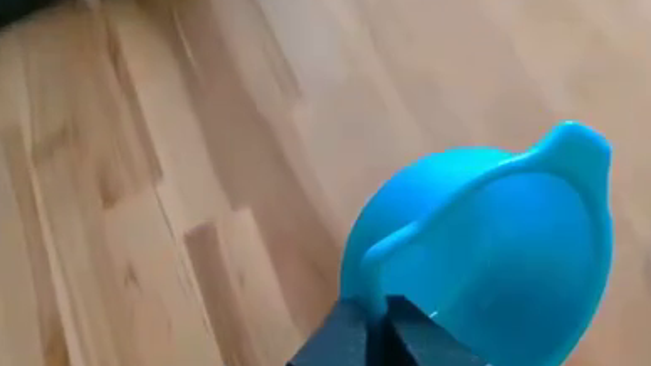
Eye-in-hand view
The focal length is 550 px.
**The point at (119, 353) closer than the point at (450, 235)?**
No.

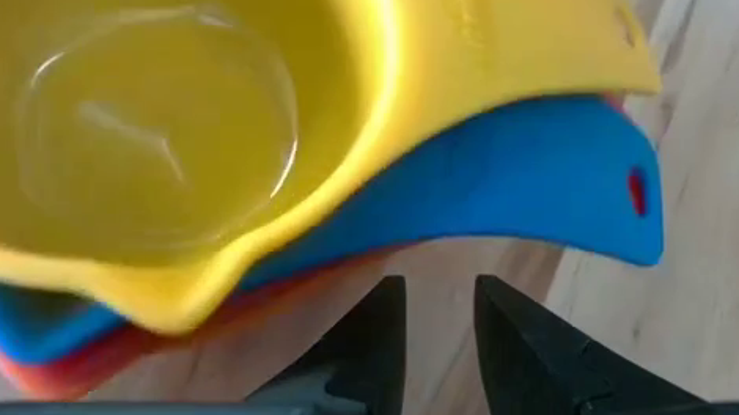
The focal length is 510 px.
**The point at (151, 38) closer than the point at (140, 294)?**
No.

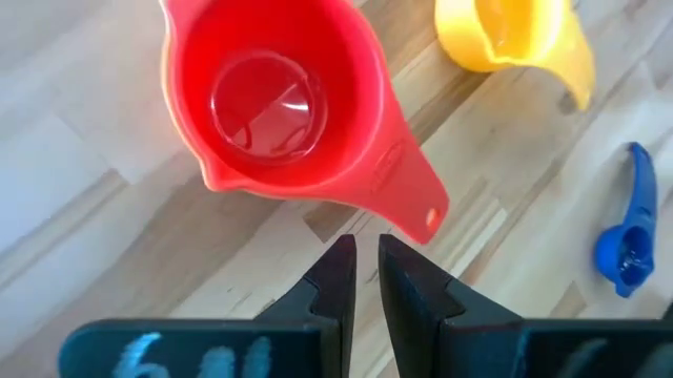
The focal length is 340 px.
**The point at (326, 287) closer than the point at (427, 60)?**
Yes.

